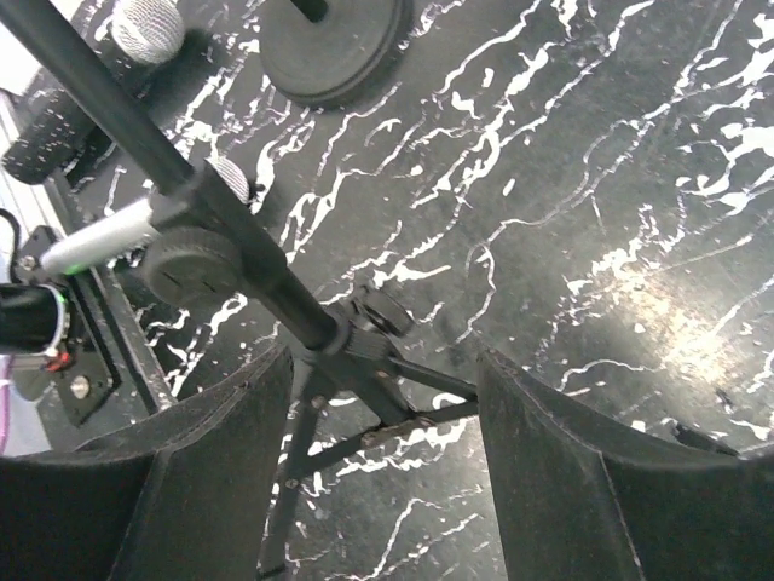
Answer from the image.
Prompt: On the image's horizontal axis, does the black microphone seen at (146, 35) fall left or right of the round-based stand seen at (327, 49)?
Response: left

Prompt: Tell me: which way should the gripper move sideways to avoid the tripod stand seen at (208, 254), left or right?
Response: right

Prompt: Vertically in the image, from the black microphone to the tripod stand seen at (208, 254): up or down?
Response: down

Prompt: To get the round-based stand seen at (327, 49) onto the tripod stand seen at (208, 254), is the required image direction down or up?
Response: down

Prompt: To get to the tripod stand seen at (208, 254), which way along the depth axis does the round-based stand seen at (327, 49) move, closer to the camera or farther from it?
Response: closer

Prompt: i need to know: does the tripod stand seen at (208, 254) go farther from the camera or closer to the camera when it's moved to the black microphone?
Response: farther

